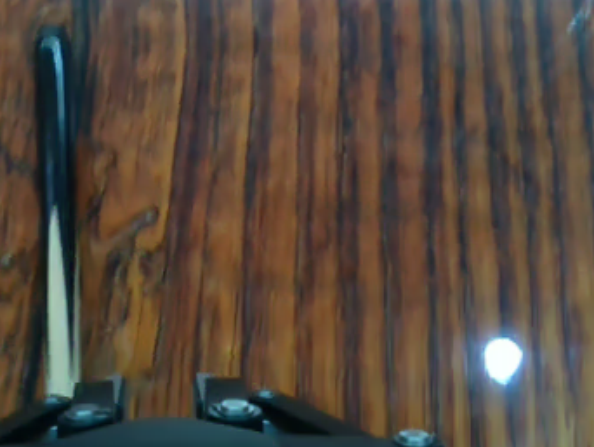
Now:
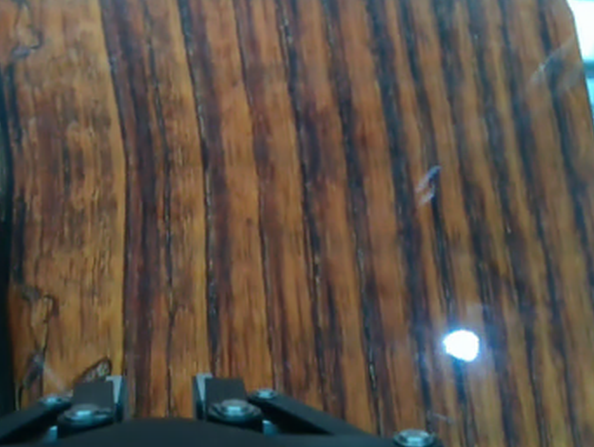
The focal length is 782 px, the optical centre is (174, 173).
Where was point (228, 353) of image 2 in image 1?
[260, 214]
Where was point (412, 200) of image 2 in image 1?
[437, 96]
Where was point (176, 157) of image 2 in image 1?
[230, 41]
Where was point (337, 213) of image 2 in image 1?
[369, 100]
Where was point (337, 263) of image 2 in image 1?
[364, 143]
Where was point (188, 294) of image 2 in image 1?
[230, 160]
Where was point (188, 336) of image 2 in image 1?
[227, 193]
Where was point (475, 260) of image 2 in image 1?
[489, 150]
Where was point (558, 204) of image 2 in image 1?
[571, 109]
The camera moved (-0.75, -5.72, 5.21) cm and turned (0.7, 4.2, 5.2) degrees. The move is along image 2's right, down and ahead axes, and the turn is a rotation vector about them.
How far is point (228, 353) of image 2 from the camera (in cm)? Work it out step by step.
In image 1: (260, 214)
Lens distortion: small
Corrected for the turn = (260, 214) rotated by (-0.7, -4.2, -5.2) degrees = (206, 218)
Shift in y = 218 − 353 = -135 px
Pixels from centre = 218 − 173 = 45 px
Depth = (focal length × move down − pixels from centre × move ahead) / shift = (782 × (-5.72) − 45 × 5.21) / (-135) = (-4473.04 − 234.45) / (-135) = -4707.49 / (-135) = 34.9 cm
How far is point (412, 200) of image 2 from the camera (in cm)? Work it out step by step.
In image 1: (437, 96)
Lens distortion: small
Corrected for the turn = (437, 96) rotated by (-0.7, -4.2, -5.2) degrees = (367, 87)
Shift in y = 87 − 200 = -113 px
Pixels from centre = 87 − 173 = -86 px
Depth = (focal length × move down − pixels from centre × move ahead) / shift = (782 × (-5.72) − (-86) × 5.21) / (-113) = (-4473.04 − (-448.06)) / (-113) = -4024.98 / (-113) = 35.6 cm
